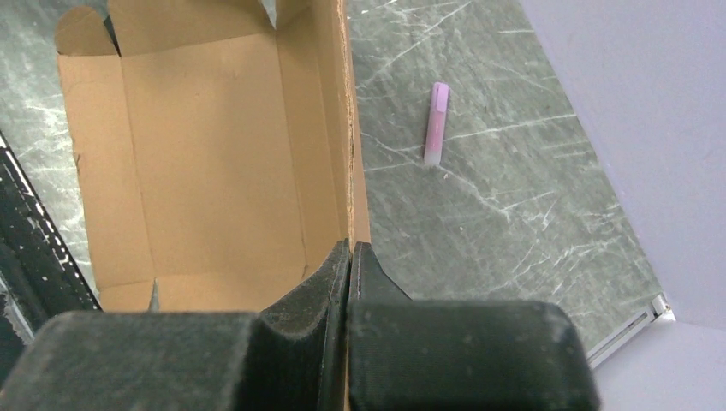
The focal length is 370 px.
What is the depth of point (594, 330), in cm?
56.7
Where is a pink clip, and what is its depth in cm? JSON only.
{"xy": [439, 93], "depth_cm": 52.0}
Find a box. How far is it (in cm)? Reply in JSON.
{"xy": [210, 107], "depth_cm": 39.2}
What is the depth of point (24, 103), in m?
0.412
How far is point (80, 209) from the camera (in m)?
0.416
